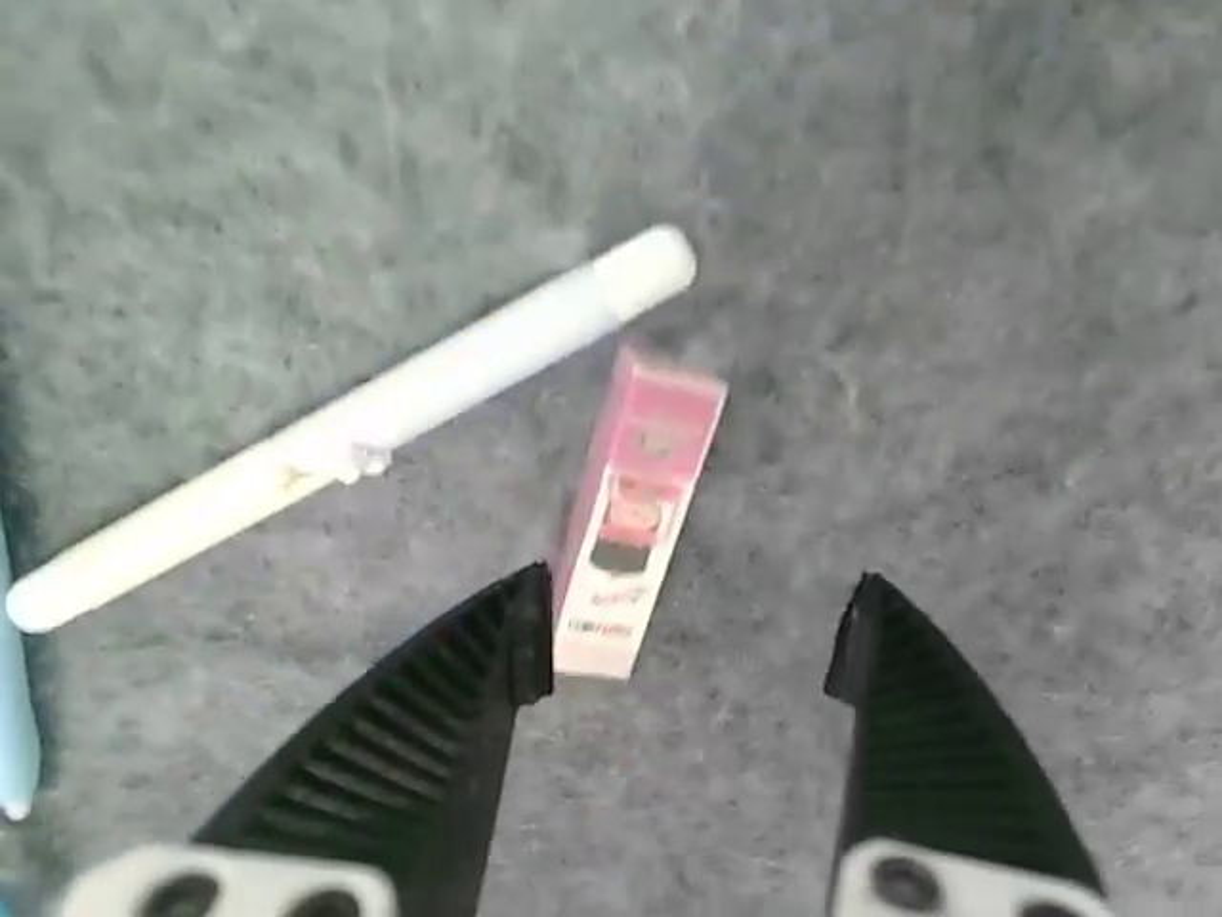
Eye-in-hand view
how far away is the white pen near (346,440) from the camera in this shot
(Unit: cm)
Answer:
15
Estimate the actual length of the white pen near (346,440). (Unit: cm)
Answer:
14
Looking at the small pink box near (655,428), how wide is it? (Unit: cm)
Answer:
2
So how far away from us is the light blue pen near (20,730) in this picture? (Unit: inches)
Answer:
7
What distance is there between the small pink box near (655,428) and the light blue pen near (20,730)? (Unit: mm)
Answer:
143
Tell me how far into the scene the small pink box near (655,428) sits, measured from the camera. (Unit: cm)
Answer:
15
